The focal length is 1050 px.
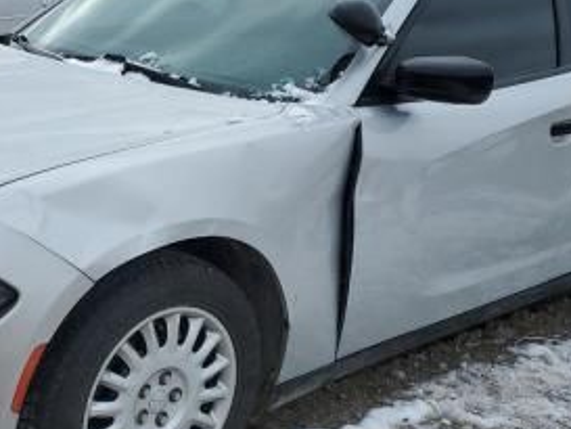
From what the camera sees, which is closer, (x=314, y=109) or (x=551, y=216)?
(x=314, y=109)

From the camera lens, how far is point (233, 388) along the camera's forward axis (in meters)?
2.89

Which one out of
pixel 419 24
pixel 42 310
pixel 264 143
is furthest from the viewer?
pixel 419 24

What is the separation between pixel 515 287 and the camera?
12.8 feet

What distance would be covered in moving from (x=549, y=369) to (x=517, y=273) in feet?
1.65

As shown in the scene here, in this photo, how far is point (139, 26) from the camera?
362 centimetres

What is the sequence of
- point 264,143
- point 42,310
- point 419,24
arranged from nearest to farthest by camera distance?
point 42,310
point 264,143
point 419,24

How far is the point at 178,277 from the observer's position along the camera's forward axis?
2.64 meters

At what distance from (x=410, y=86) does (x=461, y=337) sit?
60.8 inches

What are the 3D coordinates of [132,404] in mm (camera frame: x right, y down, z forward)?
(-389, 486, 2648)

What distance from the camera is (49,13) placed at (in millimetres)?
4041

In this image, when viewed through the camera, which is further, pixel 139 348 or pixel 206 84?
pixel 206 84

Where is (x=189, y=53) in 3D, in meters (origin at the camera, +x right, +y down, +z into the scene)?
(-0.31, -0.52, 3.40)

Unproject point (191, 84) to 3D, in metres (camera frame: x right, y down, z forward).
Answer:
(-0.29, -0.40, 3.22)

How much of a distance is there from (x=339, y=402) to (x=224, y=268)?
0.99m

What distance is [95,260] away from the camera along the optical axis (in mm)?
2398

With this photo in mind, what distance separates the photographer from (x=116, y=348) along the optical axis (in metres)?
2.54

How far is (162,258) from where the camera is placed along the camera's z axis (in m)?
2.63

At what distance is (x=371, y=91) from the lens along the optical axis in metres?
3.21

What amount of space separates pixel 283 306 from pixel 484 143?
37.3 inches

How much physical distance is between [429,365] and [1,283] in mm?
2198

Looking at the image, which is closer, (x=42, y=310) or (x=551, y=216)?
(x=42, y=310)

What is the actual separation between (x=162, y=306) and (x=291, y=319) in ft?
1.74
